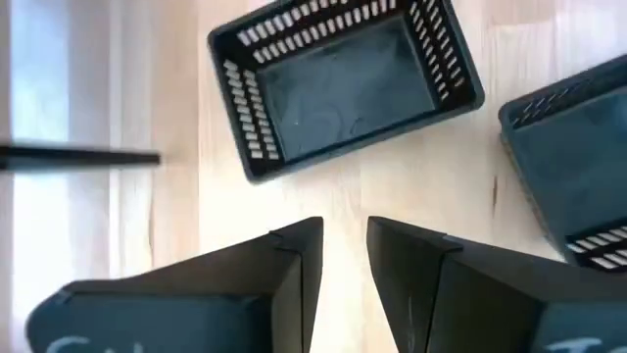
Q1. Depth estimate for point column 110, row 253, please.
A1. 29.6 cm.

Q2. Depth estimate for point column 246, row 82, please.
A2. 24.4 cm.

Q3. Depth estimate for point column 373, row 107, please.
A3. 25.0 cm.

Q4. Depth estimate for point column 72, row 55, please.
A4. 30.8 cm.

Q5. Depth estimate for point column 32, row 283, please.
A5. 31.3 cm.

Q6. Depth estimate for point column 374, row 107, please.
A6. 25.0 cm.

